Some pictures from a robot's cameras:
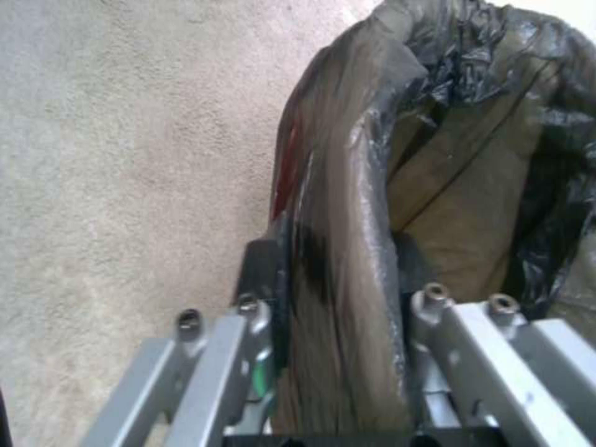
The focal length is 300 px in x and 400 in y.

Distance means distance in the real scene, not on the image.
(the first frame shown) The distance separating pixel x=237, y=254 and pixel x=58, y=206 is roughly 15 centimeters.
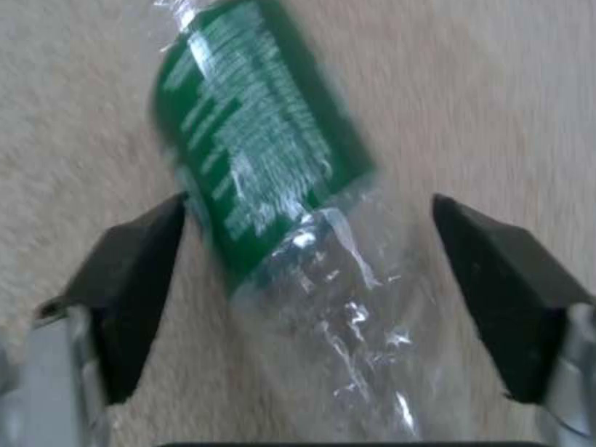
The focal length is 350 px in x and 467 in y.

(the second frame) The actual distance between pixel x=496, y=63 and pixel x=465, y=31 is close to 2 centimeters.
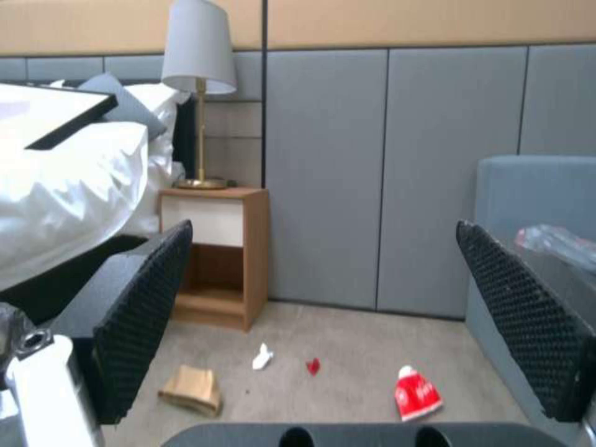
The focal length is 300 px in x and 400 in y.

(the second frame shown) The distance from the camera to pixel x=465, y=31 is 18 centimeters.
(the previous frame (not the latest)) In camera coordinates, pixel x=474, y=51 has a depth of 18 centimeters.
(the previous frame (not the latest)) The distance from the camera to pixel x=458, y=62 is 18 centimeters.
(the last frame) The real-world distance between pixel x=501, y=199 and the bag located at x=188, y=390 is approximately 117 centimeters.
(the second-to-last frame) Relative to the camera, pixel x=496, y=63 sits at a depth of 18 centimeters.
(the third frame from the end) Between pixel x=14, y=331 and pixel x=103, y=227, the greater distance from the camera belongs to pixel x=103, y=227.
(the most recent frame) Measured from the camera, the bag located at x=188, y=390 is 84 centimeters away.
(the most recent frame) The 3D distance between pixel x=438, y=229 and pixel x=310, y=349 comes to 69 centimeters.
